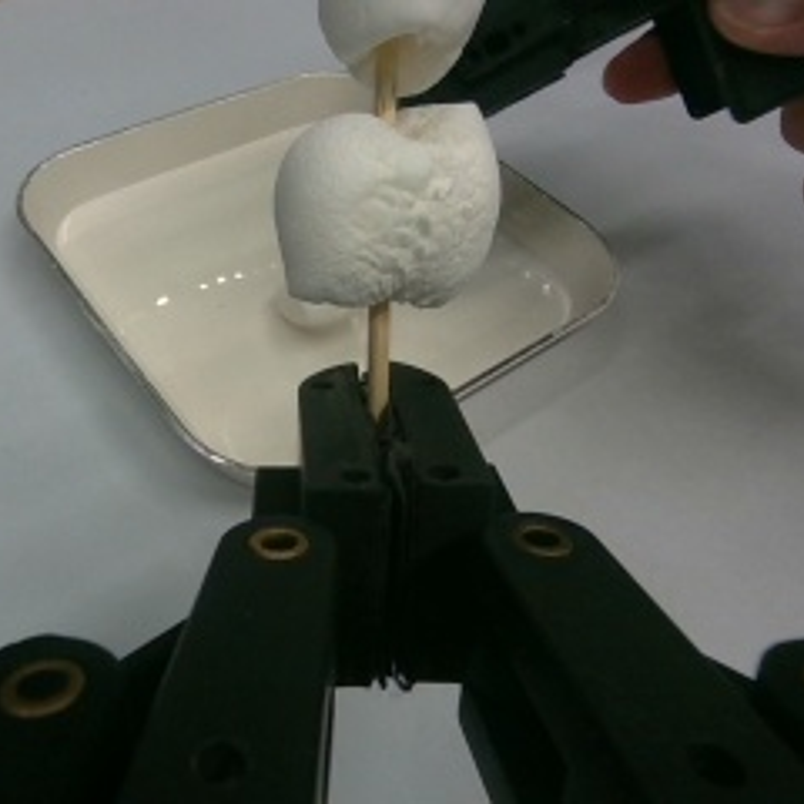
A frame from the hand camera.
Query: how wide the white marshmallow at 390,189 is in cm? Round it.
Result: I'd say 3 cm.
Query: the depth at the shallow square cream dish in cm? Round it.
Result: I'd estimate 26 cm.
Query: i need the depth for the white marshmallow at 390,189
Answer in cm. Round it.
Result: Maybe 10 cm.
